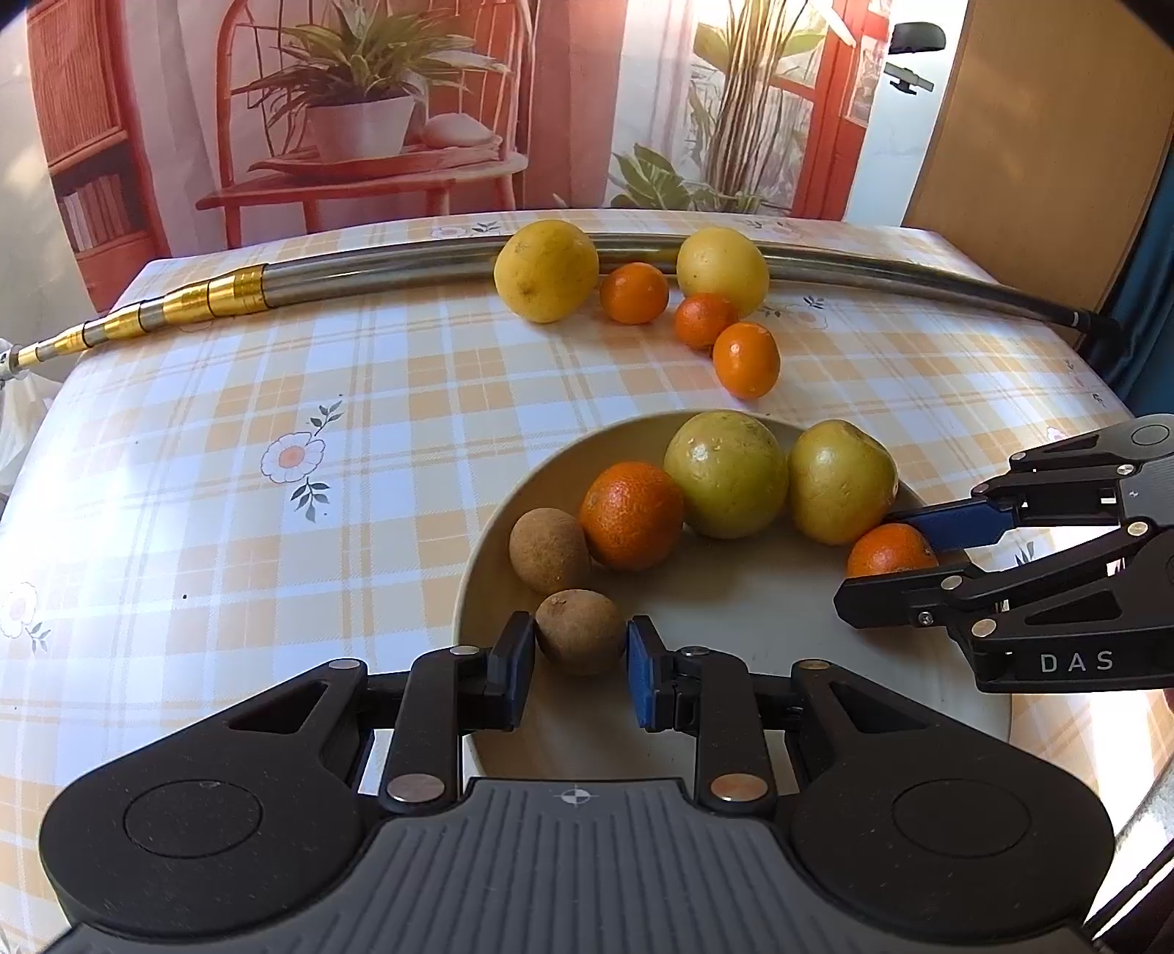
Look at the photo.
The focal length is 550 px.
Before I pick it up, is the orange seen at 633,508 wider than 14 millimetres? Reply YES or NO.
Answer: YES
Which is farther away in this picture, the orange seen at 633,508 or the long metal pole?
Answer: the long metal pole
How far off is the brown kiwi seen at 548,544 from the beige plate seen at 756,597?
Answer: 80 millimetres
